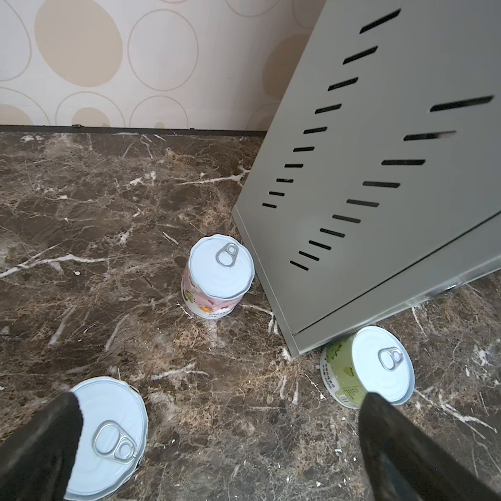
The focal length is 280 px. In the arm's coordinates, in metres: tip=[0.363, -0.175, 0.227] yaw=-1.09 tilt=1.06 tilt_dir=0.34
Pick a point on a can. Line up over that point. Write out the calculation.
Can: at (365, 362)
Spot straight below the gripper: (160, 434)
Offset right in the picture ≈ 0.202 m
Offset up in the picture ≈ 0.059 m
Picture right, in the arm's axes = (cos(yaw), sin(yaw)) = (cos(-1.09), sin(-1.09)) = (0.462, -0.887)
Picture up, in the arm's axes = (-sin(yaw), cos(yaw)) = (0.887, 0.462)
Move = offset right · picture right + offset up · picture up = 0.202 · (0.462, -0.887) + 0.059 · (0.887, 0.462) = (0.146, -0.152) m
New position = tip + move = (0.363, -0.175) + (0.146, -0.152) = (0.509, -0.327) m
Length of the move = √(0.146² + (-0.152)²) = 0.211 m
Already lined up (within 0.02 m)? 0.211 ≥ 0.02, so no
